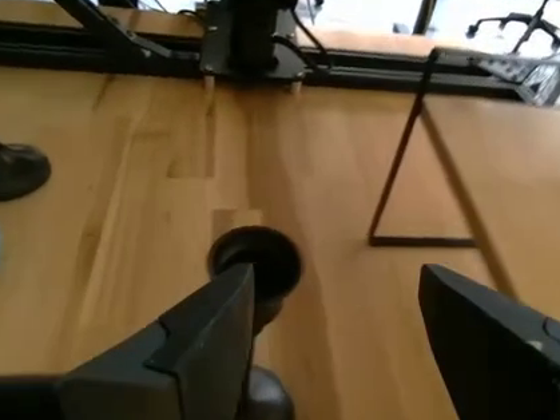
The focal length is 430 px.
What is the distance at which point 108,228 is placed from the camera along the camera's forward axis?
1.200ft

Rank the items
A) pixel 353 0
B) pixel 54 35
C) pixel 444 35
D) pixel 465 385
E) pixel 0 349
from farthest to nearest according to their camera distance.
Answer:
pixel 353 0 > pixel 444 35 > pixel 54 35 > pixel 0 349 > pixel 465 385

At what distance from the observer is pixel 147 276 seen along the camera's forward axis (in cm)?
33.8

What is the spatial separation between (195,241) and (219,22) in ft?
1.204

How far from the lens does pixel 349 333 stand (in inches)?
12.60

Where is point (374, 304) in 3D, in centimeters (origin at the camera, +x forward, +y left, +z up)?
(34.0, -7.6, -7.4)

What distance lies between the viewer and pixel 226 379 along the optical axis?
8.1cm

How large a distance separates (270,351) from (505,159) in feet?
0.650

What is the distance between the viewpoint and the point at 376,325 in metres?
0.326

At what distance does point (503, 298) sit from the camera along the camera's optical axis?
8.1 cm

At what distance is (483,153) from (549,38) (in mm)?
3436

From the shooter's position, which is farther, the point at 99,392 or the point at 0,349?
the point at 0,349

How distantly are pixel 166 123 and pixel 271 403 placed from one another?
315 millimetres

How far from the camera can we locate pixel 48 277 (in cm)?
32.8

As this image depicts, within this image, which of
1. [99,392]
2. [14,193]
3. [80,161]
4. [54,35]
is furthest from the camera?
[54,35]

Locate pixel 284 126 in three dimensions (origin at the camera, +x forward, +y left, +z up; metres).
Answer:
(0.491, -0.005, 0.095)

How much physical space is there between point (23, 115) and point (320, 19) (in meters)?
2.623

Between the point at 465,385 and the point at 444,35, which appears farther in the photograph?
the point at 444,35

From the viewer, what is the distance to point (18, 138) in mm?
429

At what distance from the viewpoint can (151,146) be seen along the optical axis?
0.443 meters

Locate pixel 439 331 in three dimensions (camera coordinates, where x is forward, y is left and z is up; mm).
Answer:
(93, -35, -26)

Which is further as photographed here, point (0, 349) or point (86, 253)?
point (86, 253)

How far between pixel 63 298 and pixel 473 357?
307 mm
